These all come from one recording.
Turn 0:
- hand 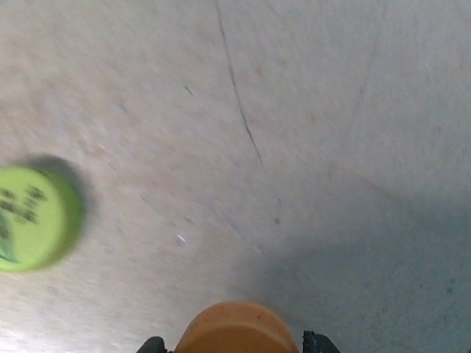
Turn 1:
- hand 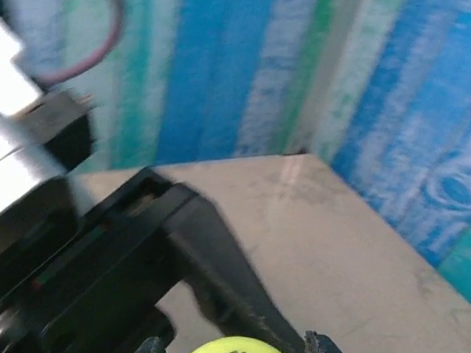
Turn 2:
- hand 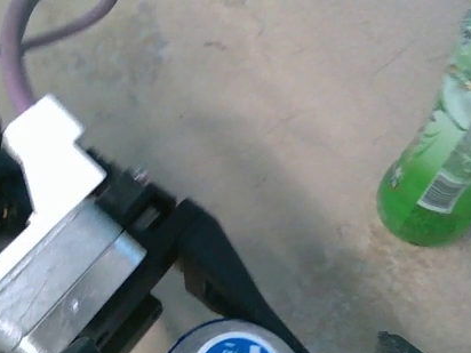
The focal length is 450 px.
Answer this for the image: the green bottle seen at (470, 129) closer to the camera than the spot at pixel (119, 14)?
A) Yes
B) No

A)

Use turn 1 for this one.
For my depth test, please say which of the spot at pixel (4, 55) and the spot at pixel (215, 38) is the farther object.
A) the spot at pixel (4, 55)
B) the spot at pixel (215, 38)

B)

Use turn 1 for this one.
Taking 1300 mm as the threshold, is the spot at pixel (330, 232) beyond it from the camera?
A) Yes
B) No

B)

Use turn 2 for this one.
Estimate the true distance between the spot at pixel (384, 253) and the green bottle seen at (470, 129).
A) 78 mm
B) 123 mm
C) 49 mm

B)

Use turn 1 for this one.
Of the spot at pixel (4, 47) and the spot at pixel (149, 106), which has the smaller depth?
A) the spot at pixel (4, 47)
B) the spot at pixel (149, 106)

A)

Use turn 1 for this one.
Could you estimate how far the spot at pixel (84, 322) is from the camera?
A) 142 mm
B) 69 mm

A)

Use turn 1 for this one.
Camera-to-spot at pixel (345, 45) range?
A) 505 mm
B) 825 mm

B)

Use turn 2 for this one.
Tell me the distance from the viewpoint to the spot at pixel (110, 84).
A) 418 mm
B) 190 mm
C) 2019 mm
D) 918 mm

A)

